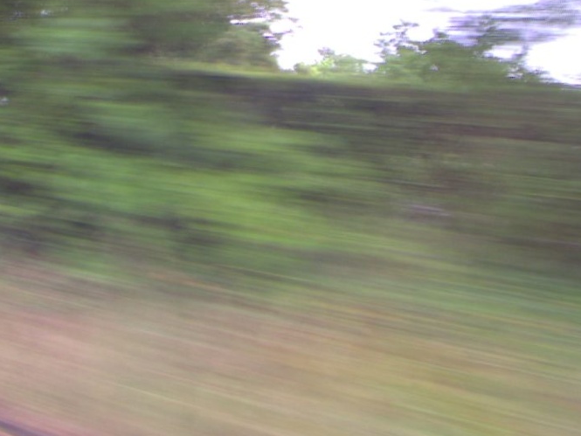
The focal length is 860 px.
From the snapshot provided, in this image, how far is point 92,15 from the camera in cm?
614

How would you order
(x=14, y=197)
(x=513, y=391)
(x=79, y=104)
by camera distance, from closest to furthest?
(x=513, y=391)
(x=79, y=104)
(x=14, y=197)

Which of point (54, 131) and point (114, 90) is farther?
point (54, 131)

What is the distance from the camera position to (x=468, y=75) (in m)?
5.17

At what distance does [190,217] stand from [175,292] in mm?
457

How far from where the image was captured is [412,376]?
179 inches

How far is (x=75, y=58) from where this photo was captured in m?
5.45

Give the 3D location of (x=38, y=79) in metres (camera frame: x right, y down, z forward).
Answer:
(-1.69, -0.89, 5.60)

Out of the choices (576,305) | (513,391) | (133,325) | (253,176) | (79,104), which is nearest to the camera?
(513,391)

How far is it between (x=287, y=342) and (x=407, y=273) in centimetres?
77

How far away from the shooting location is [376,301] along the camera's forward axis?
16.1 ft

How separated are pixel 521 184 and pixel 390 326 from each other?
97 cm

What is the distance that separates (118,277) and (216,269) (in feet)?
2.20

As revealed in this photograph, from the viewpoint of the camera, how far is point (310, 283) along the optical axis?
5.11m

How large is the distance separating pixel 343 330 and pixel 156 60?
234cm

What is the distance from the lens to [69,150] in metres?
5.77

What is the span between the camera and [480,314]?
15.5ft

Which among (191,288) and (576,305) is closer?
(576,305)

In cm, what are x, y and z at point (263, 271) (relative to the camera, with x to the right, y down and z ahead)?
(-17, 29, 502)

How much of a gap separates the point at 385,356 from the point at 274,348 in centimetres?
60

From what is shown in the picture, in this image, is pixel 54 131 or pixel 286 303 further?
pixel 54 131

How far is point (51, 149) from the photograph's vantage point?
5517mm

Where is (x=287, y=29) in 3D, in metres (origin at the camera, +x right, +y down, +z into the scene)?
(-0.23, -8.39, 39.95)
